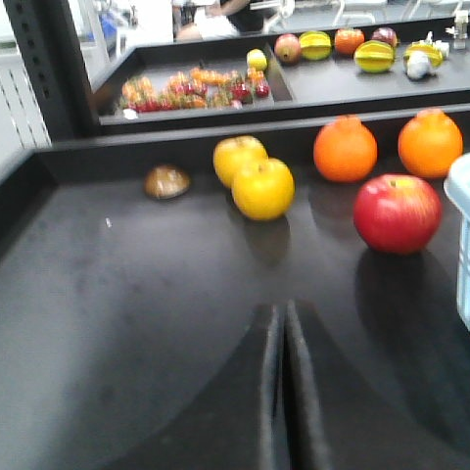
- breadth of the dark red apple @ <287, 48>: 0.08 m
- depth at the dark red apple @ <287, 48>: 1.42 m
